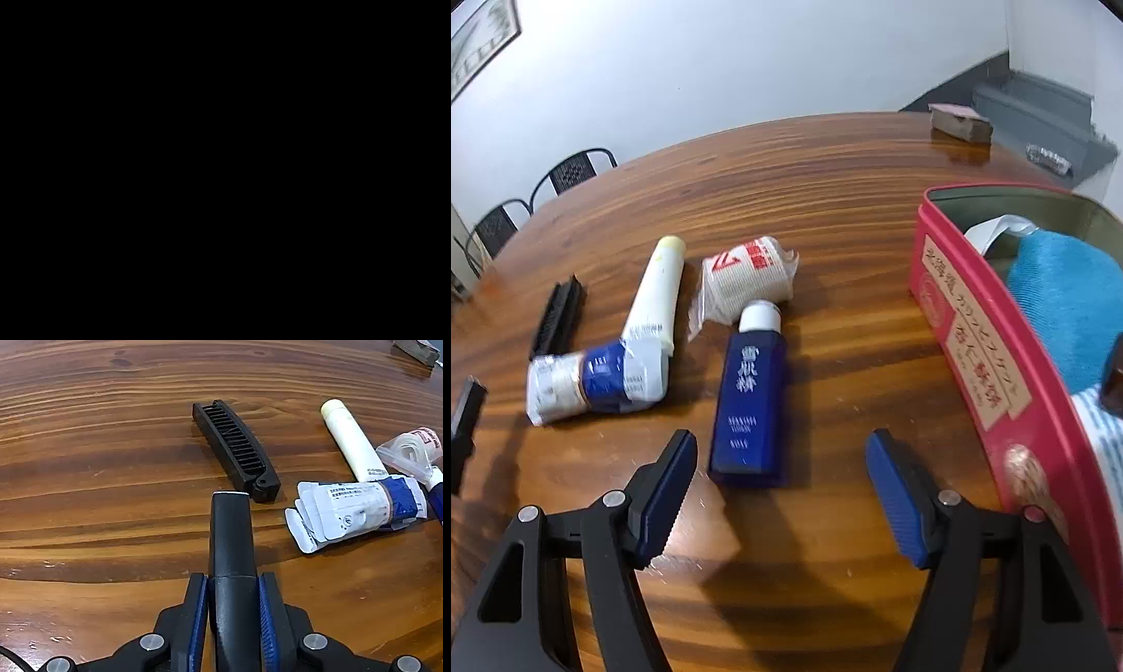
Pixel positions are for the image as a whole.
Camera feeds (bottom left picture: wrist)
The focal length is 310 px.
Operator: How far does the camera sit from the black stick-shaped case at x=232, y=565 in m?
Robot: Roughly 0.116 m
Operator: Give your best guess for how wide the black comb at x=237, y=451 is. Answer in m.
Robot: Roughly 0.031 m
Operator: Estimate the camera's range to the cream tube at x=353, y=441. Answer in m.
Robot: Roughly 0.230 m
